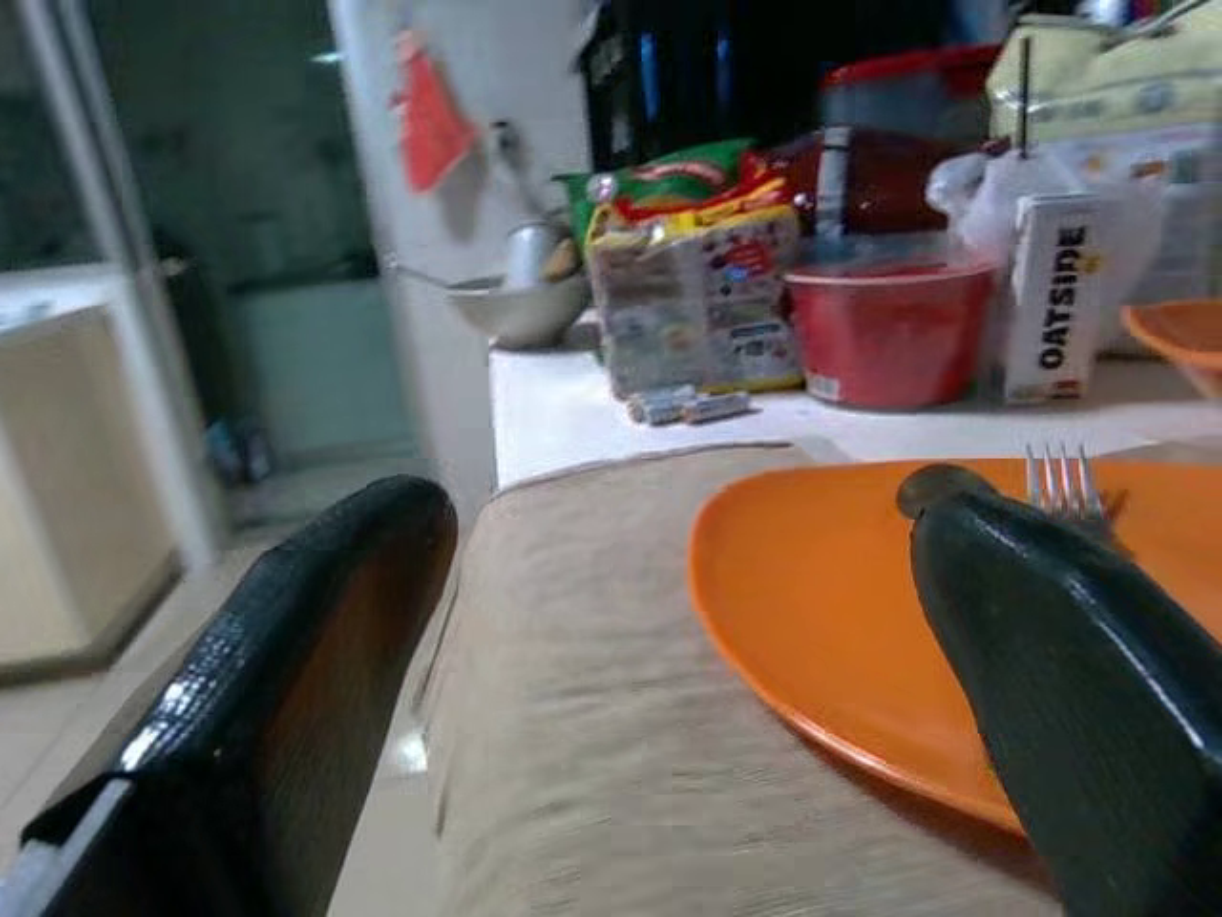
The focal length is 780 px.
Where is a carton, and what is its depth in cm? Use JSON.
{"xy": [1064, 295], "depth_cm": 42.7}
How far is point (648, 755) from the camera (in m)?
0.200
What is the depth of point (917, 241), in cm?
53.7
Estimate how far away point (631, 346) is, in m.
0.538
